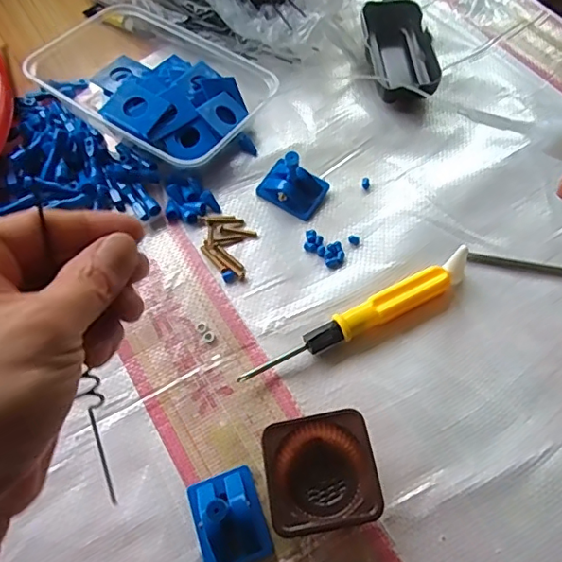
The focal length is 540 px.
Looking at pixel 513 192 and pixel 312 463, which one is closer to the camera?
pixel 312 463

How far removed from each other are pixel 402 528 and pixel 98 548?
0.505 ft

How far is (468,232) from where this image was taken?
1.207 ft

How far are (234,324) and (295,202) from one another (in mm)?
98

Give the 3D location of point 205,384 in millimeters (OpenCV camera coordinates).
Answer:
(-44, 61, 320)

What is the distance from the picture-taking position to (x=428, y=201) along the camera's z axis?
1.243 feet

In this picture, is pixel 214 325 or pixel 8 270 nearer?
pixel 8 270

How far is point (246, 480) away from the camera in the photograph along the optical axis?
286 mm

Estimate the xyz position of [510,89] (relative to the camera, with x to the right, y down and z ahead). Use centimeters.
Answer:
(19.3, -16.1, 43.9)

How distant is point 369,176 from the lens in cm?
39.4

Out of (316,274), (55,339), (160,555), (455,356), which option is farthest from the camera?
(316,274)

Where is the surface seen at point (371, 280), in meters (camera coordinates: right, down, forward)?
(0.059, 0.000, 0.348)

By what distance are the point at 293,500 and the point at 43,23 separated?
1.561 ft

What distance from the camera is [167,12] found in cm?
44.8

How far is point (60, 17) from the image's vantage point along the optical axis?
0.503 metres

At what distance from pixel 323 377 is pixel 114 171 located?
0.688 feet

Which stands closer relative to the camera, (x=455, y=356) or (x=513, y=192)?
(x=455, y=356)

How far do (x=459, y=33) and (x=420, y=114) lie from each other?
115 mm

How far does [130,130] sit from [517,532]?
33.5 cm

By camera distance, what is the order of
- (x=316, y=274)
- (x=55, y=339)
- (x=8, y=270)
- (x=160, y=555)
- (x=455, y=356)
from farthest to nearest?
(x=316, y=274) > (x=455, y=356) > (x=160, y=555) > (x=8, y=270) > (x=55, y=339)

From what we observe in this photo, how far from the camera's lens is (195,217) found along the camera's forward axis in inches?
14.79

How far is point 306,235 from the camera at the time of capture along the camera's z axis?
368 millimetres

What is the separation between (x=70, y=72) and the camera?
470 millimetres
